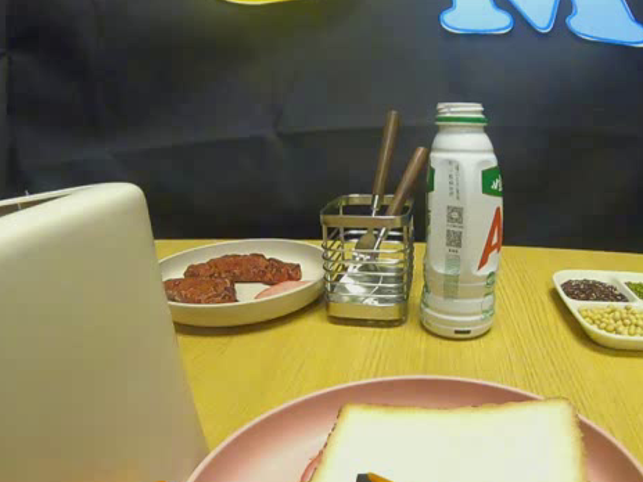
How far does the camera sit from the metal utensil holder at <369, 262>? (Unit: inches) 14.6 in
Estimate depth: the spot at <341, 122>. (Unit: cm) 69.2 cm
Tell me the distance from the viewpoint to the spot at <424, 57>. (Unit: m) 0.644 m
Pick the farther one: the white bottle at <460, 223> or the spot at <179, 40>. the spot at <179, 40>
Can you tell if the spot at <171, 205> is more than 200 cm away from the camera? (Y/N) N
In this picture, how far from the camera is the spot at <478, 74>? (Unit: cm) 63.0 cm
